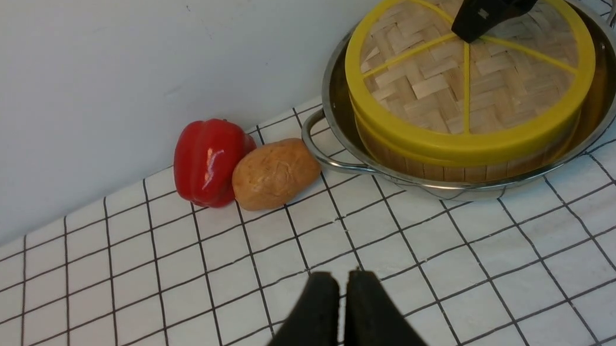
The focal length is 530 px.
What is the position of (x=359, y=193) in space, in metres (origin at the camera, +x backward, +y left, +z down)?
(-0.520, -0.051, 0.020)

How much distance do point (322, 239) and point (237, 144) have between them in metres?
0.125

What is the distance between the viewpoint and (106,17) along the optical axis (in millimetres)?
473

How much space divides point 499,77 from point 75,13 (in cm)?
36.3

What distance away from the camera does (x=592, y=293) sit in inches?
15.99

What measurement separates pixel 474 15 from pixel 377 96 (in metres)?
0.104

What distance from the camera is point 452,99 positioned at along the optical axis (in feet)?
1.462

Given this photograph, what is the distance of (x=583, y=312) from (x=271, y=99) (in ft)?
1.224

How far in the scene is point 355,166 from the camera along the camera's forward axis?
0.513 m

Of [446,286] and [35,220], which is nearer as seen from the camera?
[446,286]

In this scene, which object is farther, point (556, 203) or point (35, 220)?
point (35, 220)

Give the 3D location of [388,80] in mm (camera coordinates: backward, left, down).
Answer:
(-472, -72, -83)

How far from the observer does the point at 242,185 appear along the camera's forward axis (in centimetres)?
50.0

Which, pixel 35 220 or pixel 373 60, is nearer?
pixel 373 60

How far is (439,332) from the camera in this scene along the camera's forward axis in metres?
0.421

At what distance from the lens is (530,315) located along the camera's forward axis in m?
0.410

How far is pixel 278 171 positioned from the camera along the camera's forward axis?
0.494m

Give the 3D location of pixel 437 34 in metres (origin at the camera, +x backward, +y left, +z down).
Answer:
(-0.484, -0.119, -0.127)

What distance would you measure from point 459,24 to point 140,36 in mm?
286

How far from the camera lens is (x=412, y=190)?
48.8cm

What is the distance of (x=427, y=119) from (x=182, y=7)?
24.2cm
